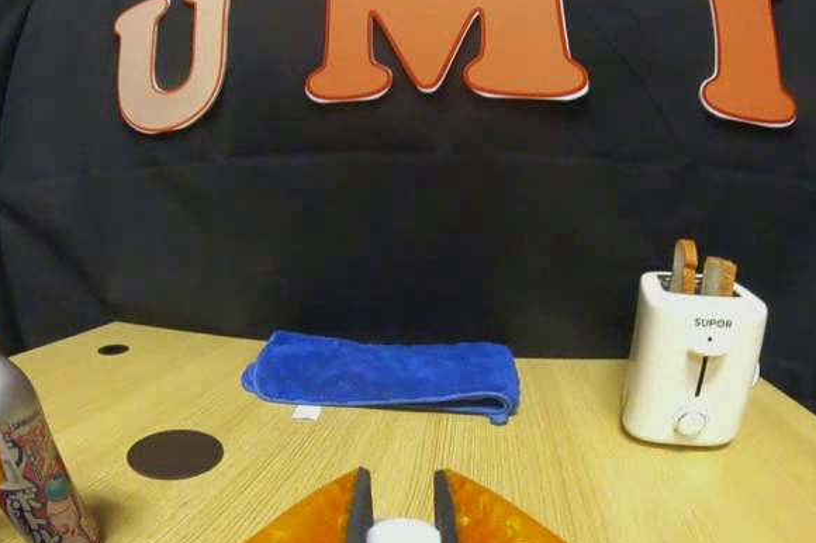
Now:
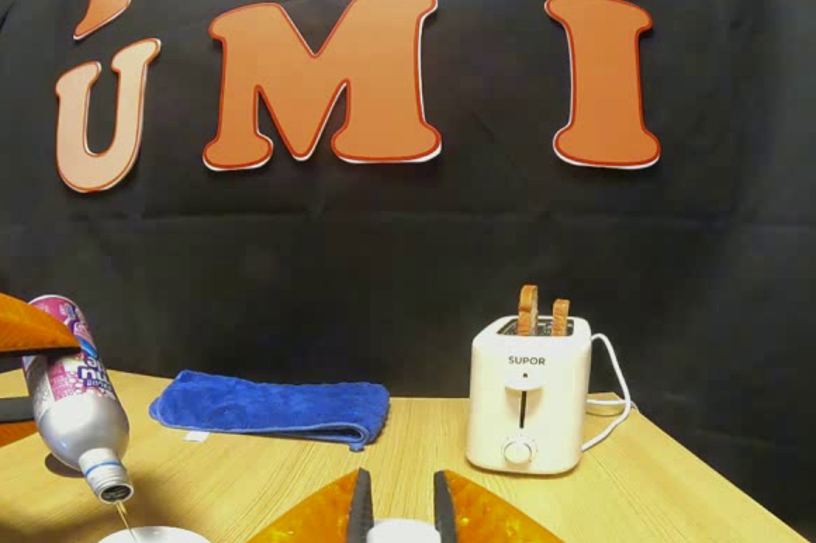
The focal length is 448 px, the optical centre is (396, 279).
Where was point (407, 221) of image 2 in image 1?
[550, 165]
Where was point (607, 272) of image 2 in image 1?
[743, 231]
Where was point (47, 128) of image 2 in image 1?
[105, 69]
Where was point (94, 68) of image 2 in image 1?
[162, 2]
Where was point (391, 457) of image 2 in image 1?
[539, 431]
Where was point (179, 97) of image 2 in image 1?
[270, 27]
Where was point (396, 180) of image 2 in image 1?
[534, 121]
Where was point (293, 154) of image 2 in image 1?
[417, 85]
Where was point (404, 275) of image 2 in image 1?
[544, 225]
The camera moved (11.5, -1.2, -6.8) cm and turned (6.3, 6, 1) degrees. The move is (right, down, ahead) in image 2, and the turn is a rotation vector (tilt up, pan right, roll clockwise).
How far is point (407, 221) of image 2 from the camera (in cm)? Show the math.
In image 1: (550, 165)
Lens distortion: too large to triangulate
Depth ≈ 60.3 cm
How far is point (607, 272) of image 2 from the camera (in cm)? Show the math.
In image 1: (743, 231)
Lens distortion: too large to triangulate
Depth ≈ 56.9 cm
